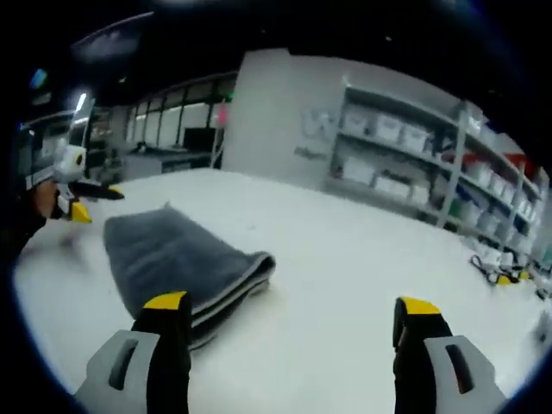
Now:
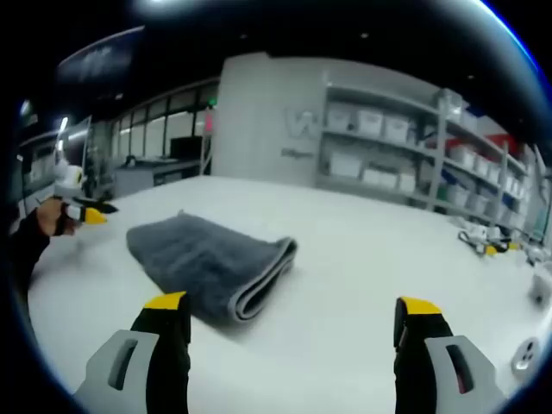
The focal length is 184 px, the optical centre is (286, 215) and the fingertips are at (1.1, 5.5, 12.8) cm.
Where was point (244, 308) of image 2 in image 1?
[193, 333]
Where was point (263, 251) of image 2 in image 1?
[233, 264]
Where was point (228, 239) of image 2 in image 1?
[198, 243]
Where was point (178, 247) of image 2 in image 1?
[146, 246]
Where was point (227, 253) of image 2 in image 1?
[192, 260]
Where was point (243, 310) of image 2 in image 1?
[193, 336]
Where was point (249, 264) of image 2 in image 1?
[213, 277]
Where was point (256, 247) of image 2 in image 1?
[226, 258]
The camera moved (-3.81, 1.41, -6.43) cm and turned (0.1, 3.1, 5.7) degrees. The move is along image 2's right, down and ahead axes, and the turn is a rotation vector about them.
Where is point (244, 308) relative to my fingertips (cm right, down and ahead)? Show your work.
In image 1: (193, 333)
Lens distortion: too large to triangulate
Depth: about 17.8 cm
Right of the camera: about -4.6 cm
Down from the camera: about 10.1 cm
From the fingertips = (right, down, depth) - fingertips = (-4.6, 10.1, 17.8) - (1.1, 5.5, 12.8) = (-5.7, 4.6, 5.0) cm
Between the fingers? no
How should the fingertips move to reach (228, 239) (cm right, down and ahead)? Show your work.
In image 1: (198, 243)
Lens distortion: too large to triangulate
Depth: about 32.0 cm
Right of the camera: about -10.6 cm
Down from the camera: about 4.3 cm
From the fingertips = (right, down, depth) - fingertips = (-10.6, 4.3, 32.0) - (1.1, 5.5, 12.8) = (-11.7, -1.2, 19.2) cm
Between the fingers? no
